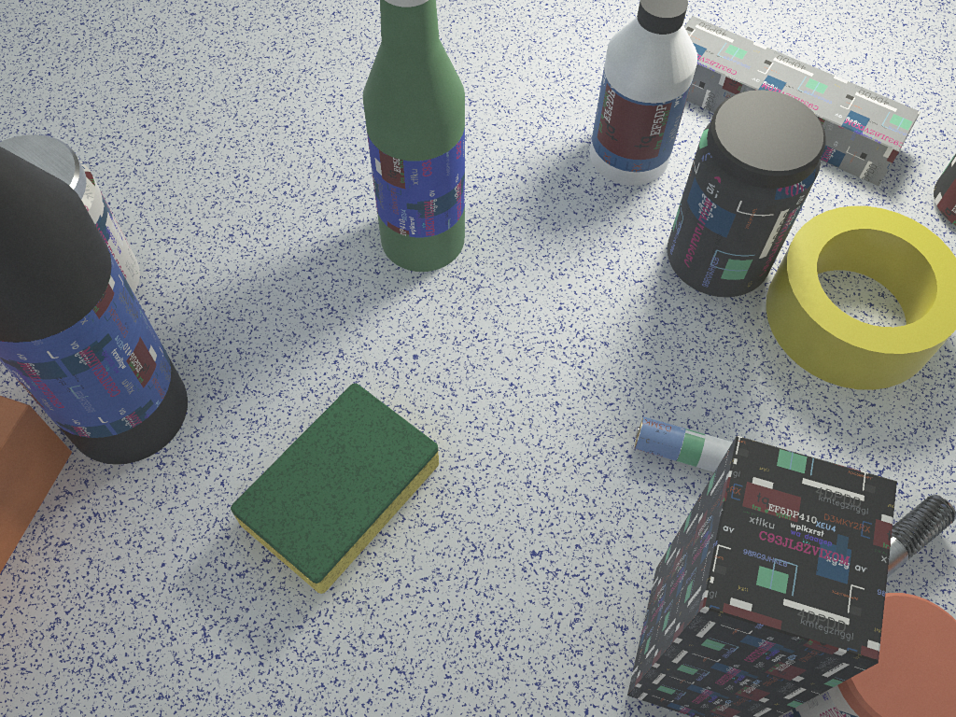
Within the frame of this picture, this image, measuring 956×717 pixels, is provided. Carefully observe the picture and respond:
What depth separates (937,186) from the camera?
0.683 meters

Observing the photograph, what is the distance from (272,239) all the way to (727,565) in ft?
1.388

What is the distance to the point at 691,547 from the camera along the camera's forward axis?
1.412 feet

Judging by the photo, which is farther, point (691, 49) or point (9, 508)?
point (691, 49)

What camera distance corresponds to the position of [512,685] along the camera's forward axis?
0.520 metres

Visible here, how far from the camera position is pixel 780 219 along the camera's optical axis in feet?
1.874

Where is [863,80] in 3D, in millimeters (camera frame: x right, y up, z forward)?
(309, 223, 752)

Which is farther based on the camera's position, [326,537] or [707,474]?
[707,474]

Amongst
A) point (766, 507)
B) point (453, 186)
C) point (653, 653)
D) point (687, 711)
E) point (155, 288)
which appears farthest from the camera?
point (155, 288)

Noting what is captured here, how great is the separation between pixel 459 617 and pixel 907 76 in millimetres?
561

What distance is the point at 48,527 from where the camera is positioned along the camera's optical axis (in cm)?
56.1

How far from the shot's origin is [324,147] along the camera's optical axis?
71.0 centimetres

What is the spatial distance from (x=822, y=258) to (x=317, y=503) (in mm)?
373

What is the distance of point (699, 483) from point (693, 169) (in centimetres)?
19.5

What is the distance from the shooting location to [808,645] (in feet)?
1.160

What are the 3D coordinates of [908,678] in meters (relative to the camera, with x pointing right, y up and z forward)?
(0.193, -0.144, 0.421)

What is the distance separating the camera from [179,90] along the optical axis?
2.418 feet
